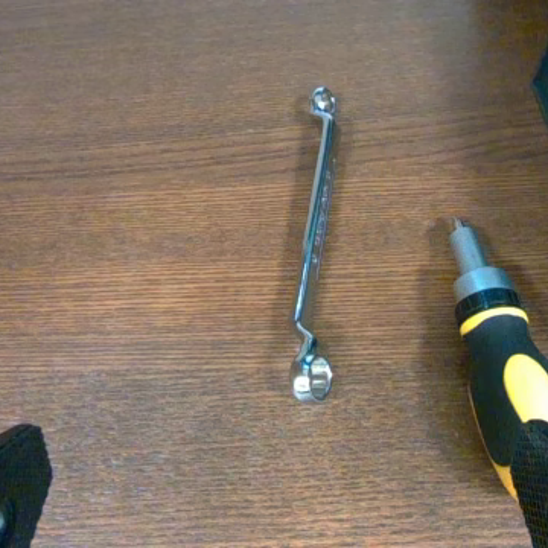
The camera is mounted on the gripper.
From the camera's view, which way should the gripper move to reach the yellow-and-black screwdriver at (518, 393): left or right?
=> right
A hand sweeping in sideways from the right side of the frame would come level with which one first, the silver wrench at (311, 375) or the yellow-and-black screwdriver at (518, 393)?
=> the yellow-and-black screwdriver
